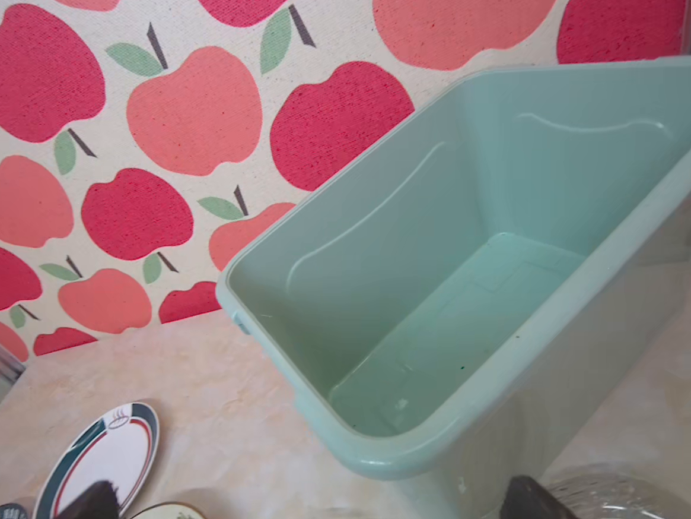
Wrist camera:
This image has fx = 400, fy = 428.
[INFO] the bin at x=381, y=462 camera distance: 17.4 centimetres.
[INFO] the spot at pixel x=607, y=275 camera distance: 20.6 centimetres.
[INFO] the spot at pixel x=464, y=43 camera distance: 45.0 centimetres.
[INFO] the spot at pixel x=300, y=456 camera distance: 40.8 centimetres.
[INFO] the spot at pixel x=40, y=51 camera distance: 46.2 centimetres.
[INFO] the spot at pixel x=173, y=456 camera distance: 46.7 centimetres.
